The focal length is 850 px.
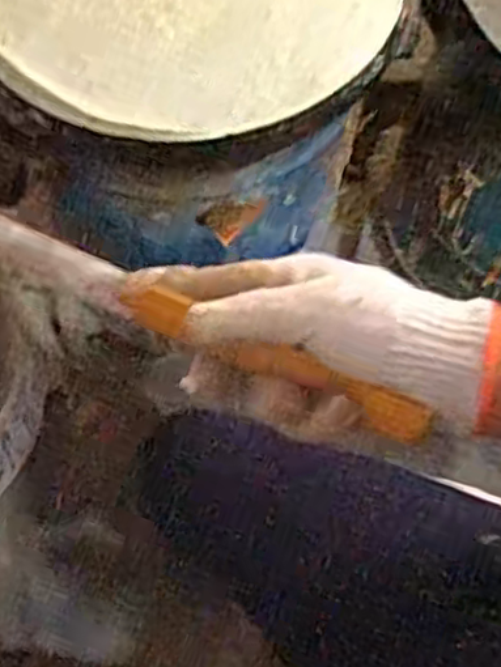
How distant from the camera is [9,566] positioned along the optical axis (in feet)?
3.925

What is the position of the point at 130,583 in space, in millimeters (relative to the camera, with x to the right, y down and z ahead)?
(-175, 365, 1216)

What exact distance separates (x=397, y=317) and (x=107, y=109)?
380 millimetres

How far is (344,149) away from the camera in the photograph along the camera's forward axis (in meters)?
0.896

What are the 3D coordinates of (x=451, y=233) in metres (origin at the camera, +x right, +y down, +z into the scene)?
(0.226, -0.112, 1.007)

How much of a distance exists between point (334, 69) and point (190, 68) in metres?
0.121

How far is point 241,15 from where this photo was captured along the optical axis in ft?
2.417

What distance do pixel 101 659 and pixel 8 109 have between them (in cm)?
78.2

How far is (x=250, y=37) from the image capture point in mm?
728

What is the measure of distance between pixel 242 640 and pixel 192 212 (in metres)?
0.654

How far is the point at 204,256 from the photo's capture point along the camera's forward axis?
0.888m

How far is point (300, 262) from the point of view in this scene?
1.414 ft

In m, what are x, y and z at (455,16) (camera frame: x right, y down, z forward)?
(0.184, -0.286, 0.817)

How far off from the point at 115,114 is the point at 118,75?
0.128 ft

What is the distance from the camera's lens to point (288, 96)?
0.710 meters

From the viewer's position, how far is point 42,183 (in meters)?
0.839

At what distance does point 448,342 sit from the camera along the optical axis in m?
0.396
